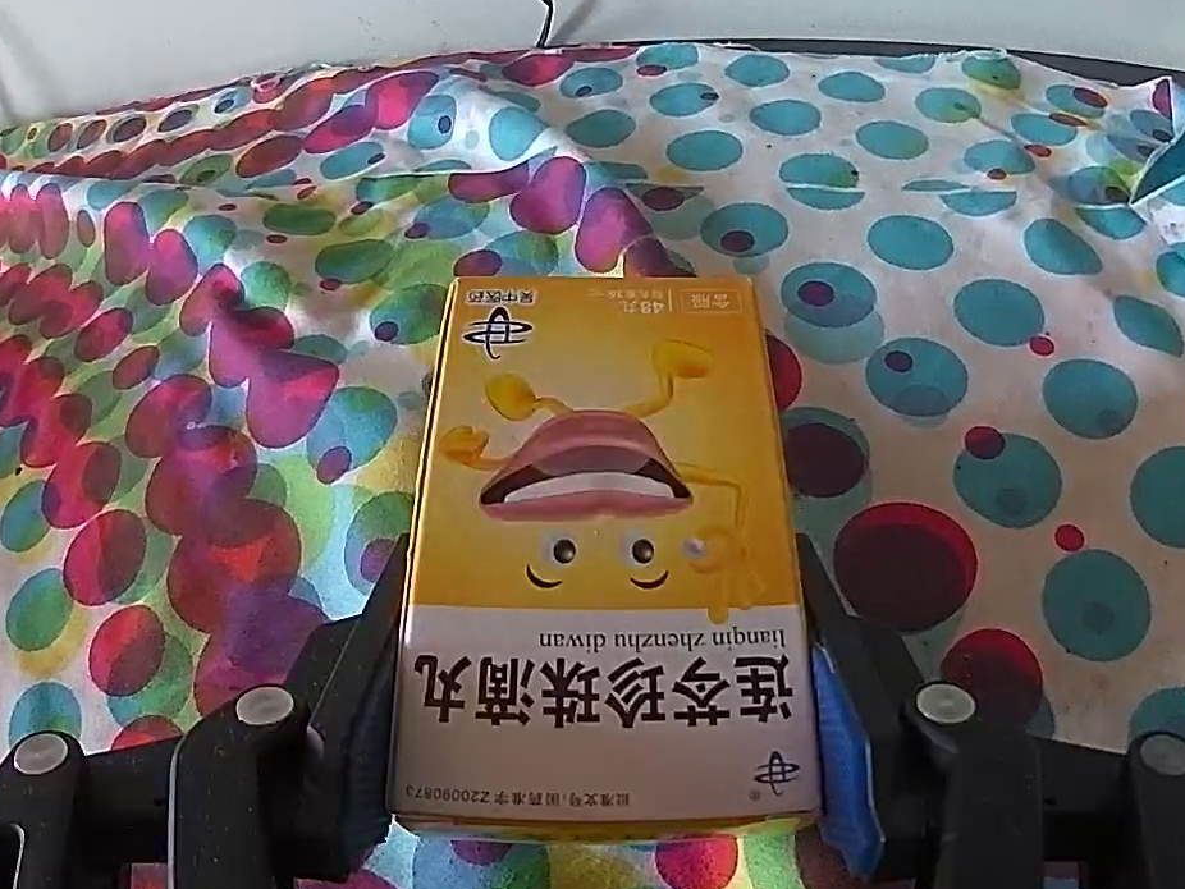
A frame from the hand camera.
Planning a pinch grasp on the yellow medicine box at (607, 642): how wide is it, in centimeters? 4.9 cm
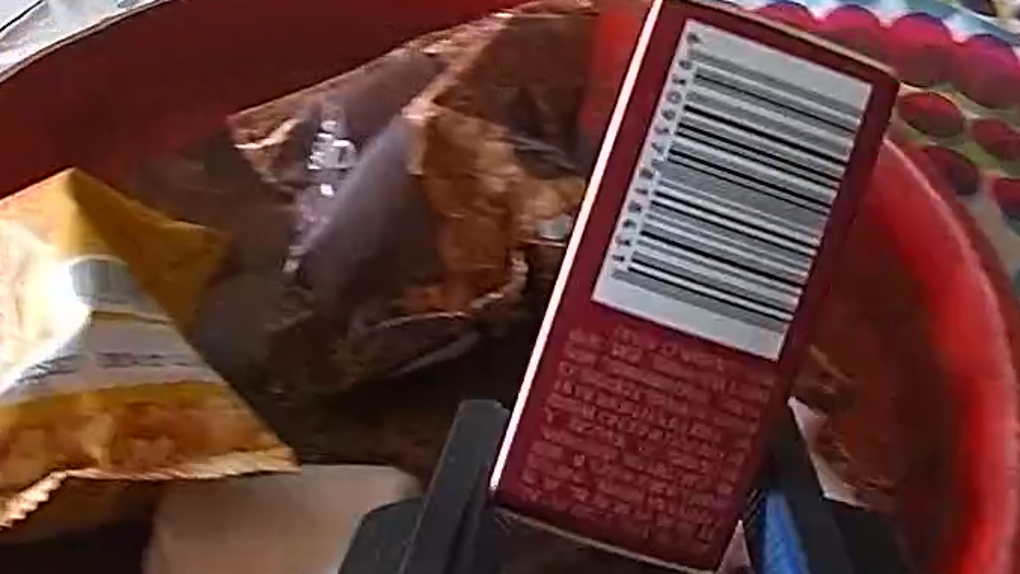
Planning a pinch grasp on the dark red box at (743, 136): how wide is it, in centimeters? 2.7 cm
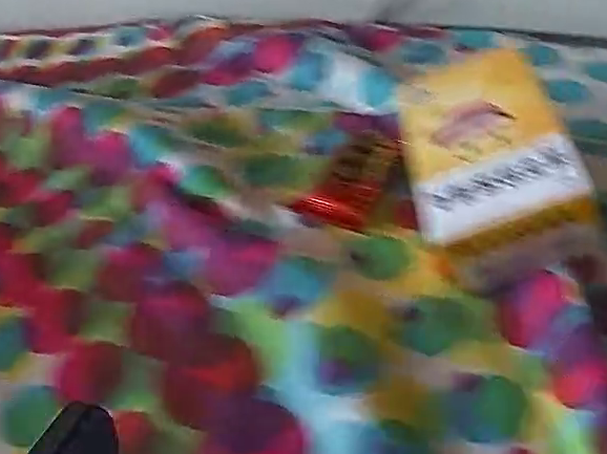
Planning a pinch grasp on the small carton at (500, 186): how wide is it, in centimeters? 5.3 cm
